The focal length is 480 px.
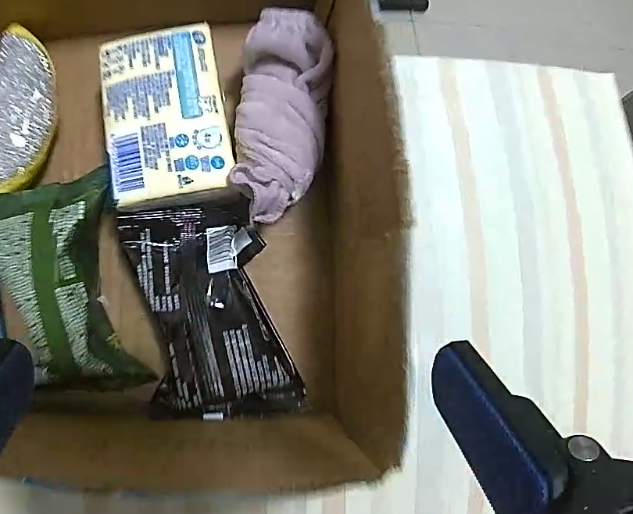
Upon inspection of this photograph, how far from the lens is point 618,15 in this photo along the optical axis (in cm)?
118.7

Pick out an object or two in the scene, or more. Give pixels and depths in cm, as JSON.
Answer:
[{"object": "cardboard box", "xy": [360, 81], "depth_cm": 19.4}, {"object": "yellow pack", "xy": [161, 113], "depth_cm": 20.9}, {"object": "lilac cloth", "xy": [287, 113], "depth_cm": 22.3}, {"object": "black pouch", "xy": [210, 317], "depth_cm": 22.4}, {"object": "green bag", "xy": [59, 286], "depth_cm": 19.4}, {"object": "striped table", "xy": [506, 223], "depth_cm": 28.8}]

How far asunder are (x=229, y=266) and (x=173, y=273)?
0.090ft

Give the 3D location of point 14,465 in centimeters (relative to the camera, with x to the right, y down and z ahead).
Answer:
(-10.8, 8.3, 14.4)

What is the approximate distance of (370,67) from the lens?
182 millimetres

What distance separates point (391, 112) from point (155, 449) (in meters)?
0.16

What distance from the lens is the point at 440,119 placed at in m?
0.29

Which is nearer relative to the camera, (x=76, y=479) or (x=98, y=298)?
(x=76, y=479)

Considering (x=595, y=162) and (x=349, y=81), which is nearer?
(x=349, y=81)

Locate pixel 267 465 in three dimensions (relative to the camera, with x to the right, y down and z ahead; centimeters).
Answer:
(-1.6, 7.8, 16.9)

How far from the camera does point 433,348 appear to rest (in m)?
0.27

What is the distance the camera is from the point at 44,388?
0.733 ft

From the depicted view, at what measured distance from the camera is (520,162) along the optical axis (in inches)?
11.59

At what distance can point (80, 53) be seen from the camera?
0.25m

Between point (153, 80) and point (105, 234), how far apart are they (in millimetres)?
91

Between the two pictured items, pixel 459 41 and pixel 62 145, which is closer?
pixel 62 145

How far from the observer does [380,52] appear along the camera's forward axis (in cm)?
17.0

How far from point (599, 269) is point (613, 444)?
13.0cm
